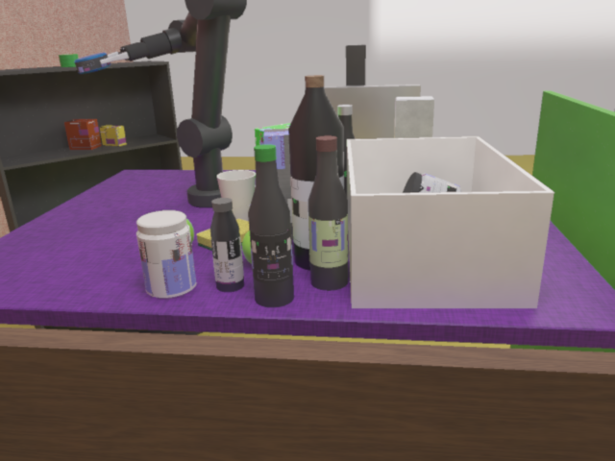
In this picture, how far from the camera is pixel (468, 248)? [millimeters]
688
Which of these two is further from the camera: pixel (16, 205), pixel (472, 237)?
pixel (16, 205)
Compare the depth of the cup at pixel (237, 190) and the can at pixel (91, 63); which is closer to the camera?
cup
How much distance separates the camera from the bottle at pixel (328, 221)? [millimeters]
742
